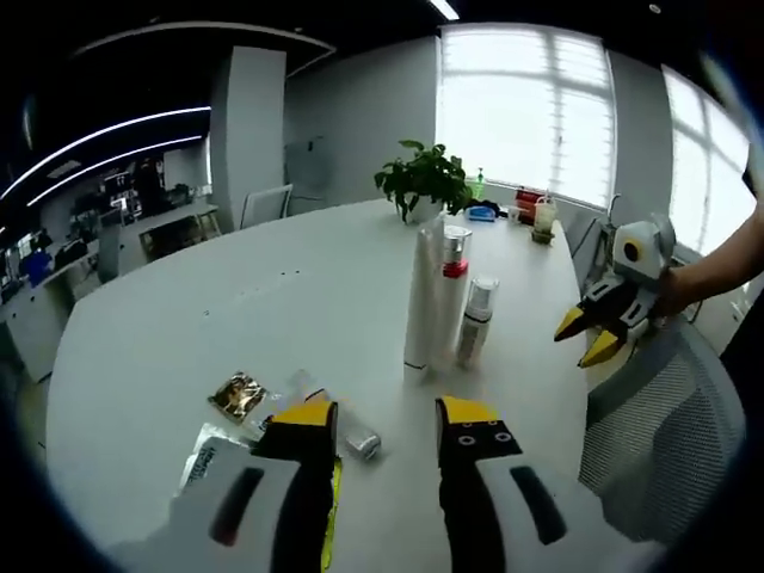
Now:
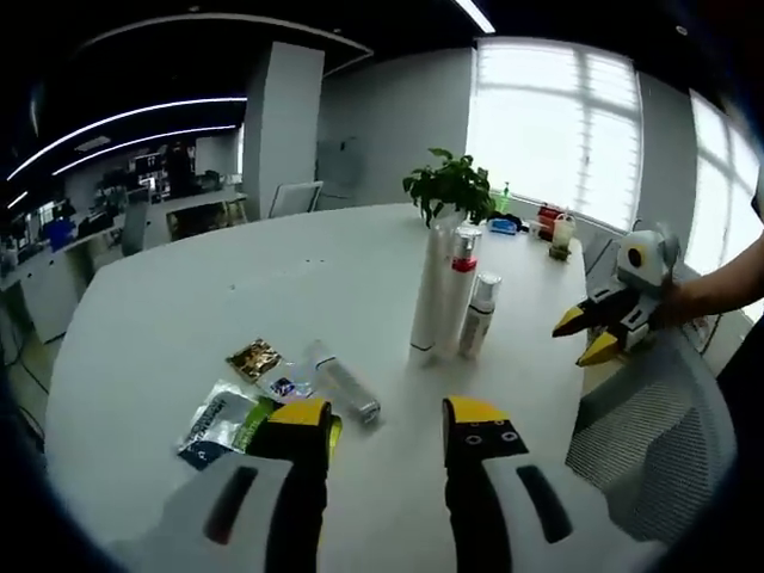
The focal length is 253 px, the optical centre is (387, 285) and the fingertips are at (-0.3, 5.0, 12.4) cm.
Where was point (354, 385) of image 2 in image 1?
[348, 416]
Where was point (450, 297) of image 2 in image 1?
[443, 305]
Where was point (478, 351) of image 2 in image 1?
[477, 361]
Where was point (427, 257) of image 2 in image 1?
[416, 264]
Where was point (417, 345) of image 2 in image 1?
[411, 364]
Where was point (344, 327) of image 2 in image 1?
[329, 348]
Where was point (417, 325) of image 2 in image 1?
[410, 340]
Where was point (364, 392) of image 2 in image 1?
[361, 423]
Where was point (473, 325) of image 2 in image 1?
[471, 335]
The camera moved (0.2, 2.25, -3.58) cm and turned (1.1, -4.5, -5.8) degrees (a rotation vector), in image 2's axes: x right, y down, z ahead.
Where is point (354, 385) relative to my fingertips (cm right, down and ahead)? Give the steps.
Same point in image 1: (348, 416)
Lens distortion: too large to triangulate
Depth: about 24.4 cm
Right of the camera: about -3.4 cm
Down from the camera: about 10.2 cm
From the fingertips = (right, down, depth) - fingertips = (-3.4, 10.2, 24.4) - (-0.3, 5.0, 12.4) = (-3.1, 5.2, 12.0) cm
Between the fingers? no
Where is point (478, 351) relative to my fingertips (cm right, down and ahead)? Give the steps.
Same point in image 1: (477, 361)
Lens distortion: small
With the camera's turn undone = (477, 361) rotated by (-1.1, 4.5, 5.8) degrees = (492, 379)
Shift in y = 379 - 351 = 28 px
Pixels from centre = 379 - 285 = 94 px
Depth = (focal length * move down - pixels from centre * move ahead) / shift = (253 * 2.25 - 94 * (-3.58)) / 28 = (569.25 - (-336.52)) / 28 = 905.77 / 28 = 32.3 cm
Right of the camera: about 12.5 cm
Down from the camera: about 9.0 cm
From the fingertips = (right, down, depth) - fingertips = (12.5, 9.0, 32.3) - (-0.3, 5.0, 12.4) = (12.8, 4.0, 19.9) cm
Between the fingers? no
